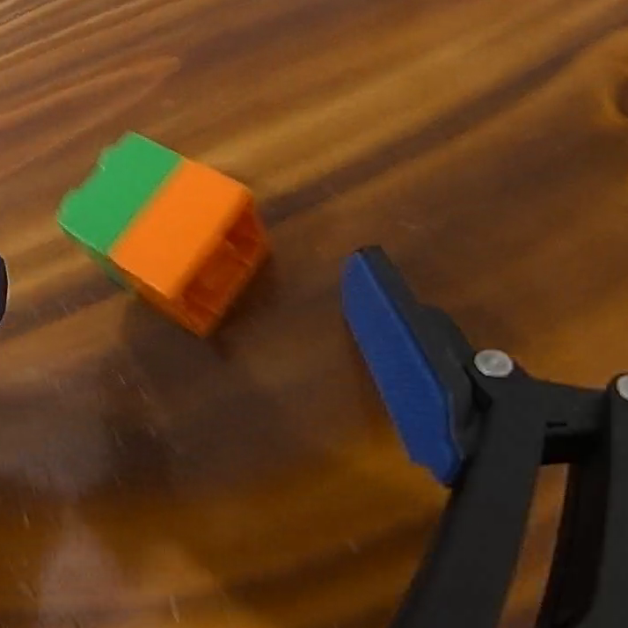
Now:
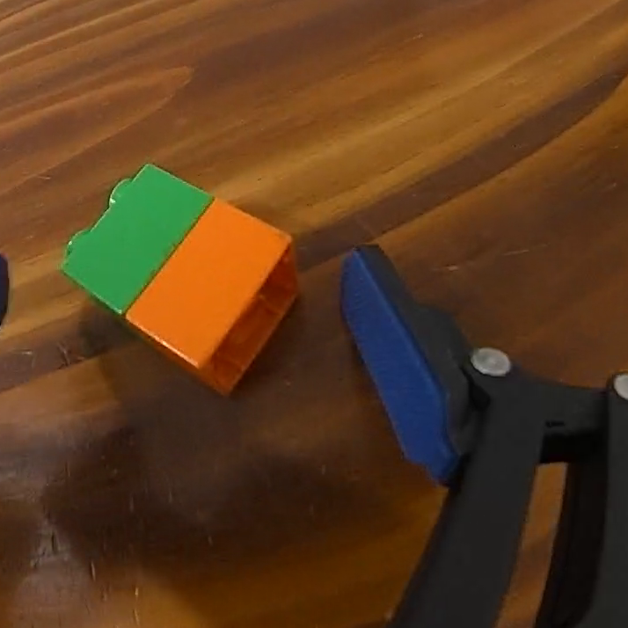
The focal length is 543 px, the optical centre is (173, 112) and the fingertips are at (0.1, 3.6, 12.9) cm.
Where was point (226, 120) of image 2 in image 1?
[209, 100]
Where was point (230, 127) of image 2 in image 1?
[212, 107]
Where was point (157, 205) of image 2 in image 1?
[137, 166]
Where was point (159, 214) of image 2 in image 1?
[139, 173]
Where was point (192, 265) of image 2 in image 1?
[166, 214]
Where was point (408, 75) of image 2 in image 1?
[375, 55]
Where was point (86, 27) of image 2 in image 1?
[85, 25]
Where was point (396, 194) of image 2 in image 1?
[357, 161]
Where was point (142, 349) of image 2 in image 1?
[128, 297]
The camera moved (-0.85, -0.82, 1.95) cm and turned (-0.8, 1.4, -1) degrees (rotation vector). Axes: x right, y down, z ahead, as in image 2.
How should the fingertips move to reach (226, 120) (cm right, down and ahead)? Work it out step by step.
Match in image 1: (209, 100)
Lens distortion: small
Corrected for the turn = (209, 100) rotated by (0.8, -1.4, 1) degrees = (196, 93)
Disparity in x = 196 - 226 = -30 px
Pixels from centre = 196 - 173 = 23 px
Depth = (focal length × move right - pixels from centre × move ahead) / disparity = (543 × (-0.85) - 23 × 1.95) / (-30) = (-461.55 - 44.85) / (-30) = -506.4 / (-30) = 16.9 cm
Right of the camera = (x - centre x) × depth / focal length = (226 - 173) × 16.9 / 543 = 1.6 cm
Down from the camera = (y - centre y) × depth / focal length = (120 - 112) × 16.9 / 543 = 0.2 cm
From the fingertips = (right, down, depth) - fingertips = (1.6, 0.2, 16.9) - (0.1, 3.6, 12.9) = (1.5, -3.4, 4.0) cm
Would the fingertips close on that exact spot? no
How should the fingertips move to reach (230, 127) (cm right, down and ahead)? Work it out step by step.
Match in image 1: (212, 107)
Lens distortion: small
Corrected for the turn = (212, 107) rotated by (0.8, -1.4, 1) degrees = (199, 100)
Disparity in x = 199 - 230 = -31 px
Pixels from centre = 199 - 173 = 26 px
Depth = (focal length × move right - pixels from centre × move ahead) / disparity = (543 × (-0.85) - 26 × 1.95) / (-31) = (-461.55 - 50.7) / (-31) = -512.25 / (-31) = 16.5 cm
Right of the camera = (x - centre x) × depth / focal length = (230 - 173) × 16.5 / 543 = 1.7 cm
Down from the camera = (y - centre y) × depth / focal length = (127 - 112) × 16.5 / 543 = 0.5 cm
From the fingertips = (right, down, depth) - fingertips = (1.7, 0.5, 16.5) - (0.1, 3.6, 12.9) = (1.6, -3.1, 3.6) cm
Would the fingertips close on that exact spot? no
